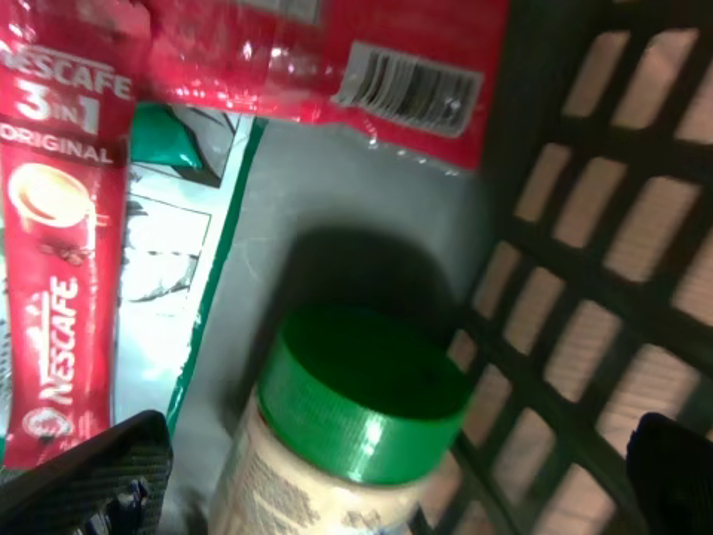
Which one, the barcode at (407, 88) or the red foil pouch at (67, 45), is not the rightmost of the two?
The red foil pouch.
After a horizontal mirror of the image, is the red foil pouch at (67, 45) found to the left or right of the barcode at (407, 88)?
Right.
